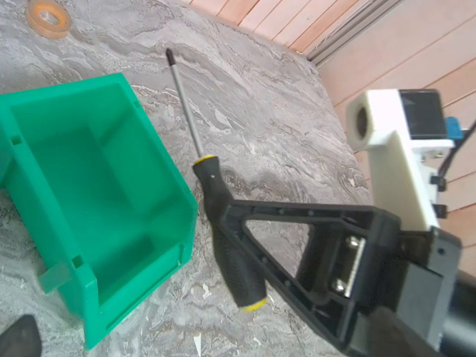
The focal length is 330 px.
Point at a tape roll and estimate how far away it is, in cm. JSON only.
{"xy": [47, 16], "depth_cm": 38.5}
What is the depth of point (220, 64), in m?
0.58
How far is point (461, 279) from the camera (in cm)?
17.5
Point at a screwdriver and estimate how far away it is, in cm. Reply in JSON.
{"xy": [244, 278], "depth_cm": 18.2}
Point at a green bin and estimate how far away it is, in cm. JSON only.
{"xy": [83, 165], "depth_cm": 33.7}
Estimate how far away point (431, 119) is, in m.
0.19
